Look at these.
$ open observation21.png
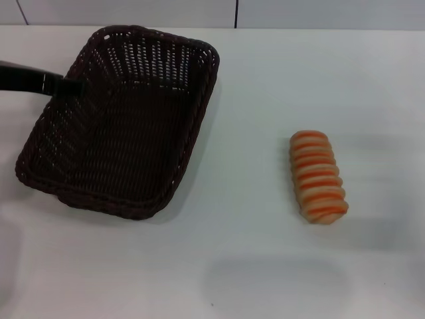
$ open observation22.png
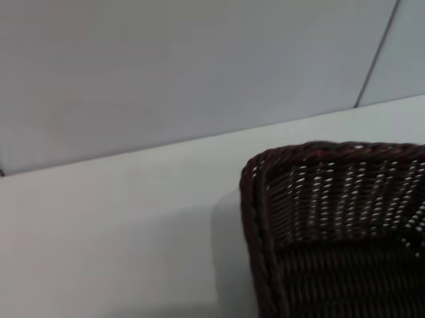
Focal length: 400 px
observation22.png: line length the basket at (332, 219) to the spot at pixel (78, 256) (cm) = 26.8
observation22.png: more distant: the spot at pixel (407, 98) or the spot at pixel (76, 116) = spot at pixel (407, 98)
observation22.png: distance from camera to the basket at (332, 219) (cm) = 42.6
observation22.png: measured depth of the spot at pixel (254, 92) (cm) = 50.5
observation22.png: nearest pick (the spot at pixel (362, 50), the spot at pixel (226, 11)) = spot at pixel (226, 11)
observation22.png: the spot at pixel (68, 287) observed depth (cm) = 40.0
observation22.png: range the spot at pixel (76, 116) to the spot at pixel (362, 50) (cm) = 34.9
